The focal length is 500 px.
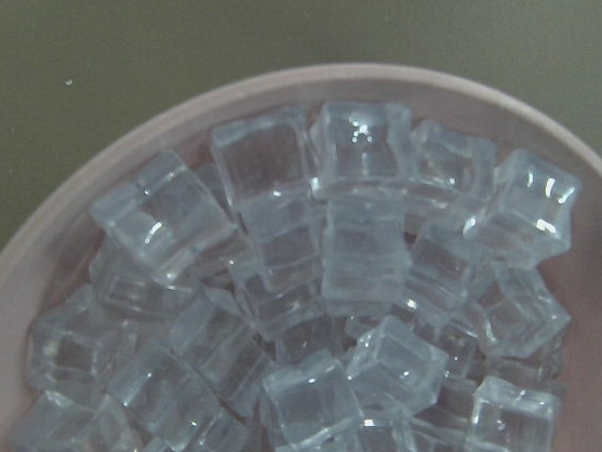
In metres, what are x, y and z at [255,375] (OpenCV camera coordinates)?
(-0.014, 0.046, 0.155)

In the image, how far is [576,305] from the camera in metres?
0.166

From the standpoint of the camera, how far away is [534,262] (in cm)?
15.1

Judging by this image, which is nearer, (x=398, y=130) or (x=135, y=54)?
(x=398, y=130)

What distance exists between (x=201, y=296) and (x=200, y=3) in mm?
126

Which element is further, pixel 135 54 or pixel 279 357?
pixel 135 54

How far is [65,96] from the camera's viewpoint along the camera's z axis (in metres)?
0.191

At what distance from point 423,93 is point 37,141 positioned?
5.68 inches

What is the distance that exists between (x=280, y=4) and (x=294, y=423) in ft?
0.537

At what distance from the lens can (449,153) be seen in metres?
0.139

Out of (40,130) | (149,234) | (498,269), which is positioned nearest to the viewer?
(149,234)

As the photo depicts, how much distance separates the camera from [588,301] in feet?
0.530

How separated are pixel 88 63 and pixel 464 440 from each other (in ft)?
0.634

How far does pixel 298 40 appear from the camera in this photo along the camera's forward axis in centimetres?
21.3

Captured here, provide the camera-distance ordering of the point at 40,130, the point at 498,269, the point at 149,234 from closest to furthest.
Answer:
the point at 149,234 → the point at 498,269 → the point at 40,130

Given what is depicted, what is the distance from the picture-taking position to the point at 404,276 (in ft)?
0.490

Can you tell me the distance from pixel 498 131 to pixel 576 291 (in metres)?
0.065

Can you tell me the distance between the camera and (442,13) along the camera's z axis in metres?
0.230

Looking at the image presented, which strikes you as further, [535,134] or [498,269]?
[498,269]

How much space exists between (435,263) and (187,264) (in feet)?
0.236

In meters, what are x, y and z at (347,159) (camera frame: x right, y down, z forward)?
(0.012, -0.018, 0.133)

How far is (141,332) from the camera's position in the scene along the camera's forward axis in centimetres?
14.1

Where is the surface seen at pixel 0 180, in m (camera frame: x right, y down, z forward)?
(-0.112, -0.017, 0.185)
